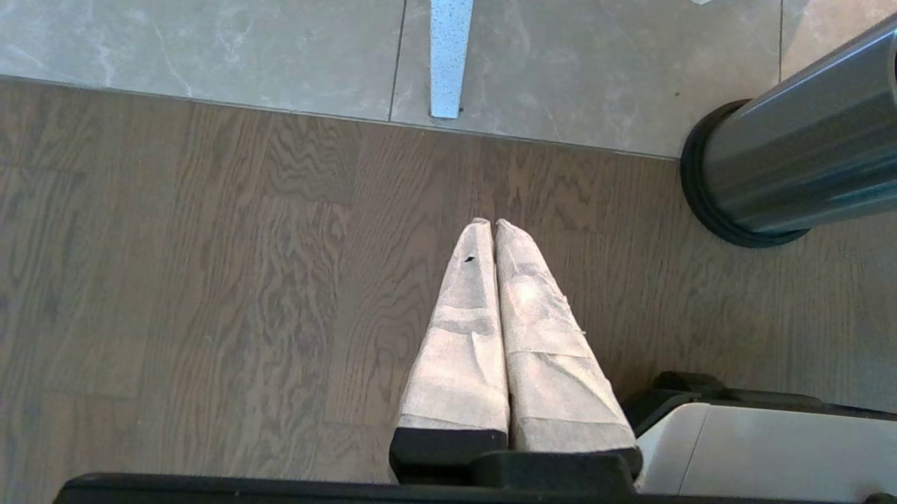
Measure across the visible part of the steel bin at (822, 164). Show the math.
True span ≈ 18.1 cm
Edges: (779, 84), (851, 218)
Span in the image = √((851 - 779)² + (218 - 84)²) = 152 px
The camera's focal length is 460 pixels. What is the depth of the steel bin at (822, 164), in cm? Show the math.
Distance from the camera = focal length × true span / span in the image = 460 × 18.1 / 152 = 54.8 cm
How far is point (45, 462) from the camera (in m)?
0.630
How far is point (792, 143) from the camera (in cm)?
51.7
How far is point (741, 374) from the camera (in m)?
0.682
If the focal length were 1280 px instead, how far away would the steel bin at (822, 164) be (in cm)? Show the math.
Distance from the camera = focal length × true span / span in the image = 1280 × 18.1 / 152 = 152.4 cm
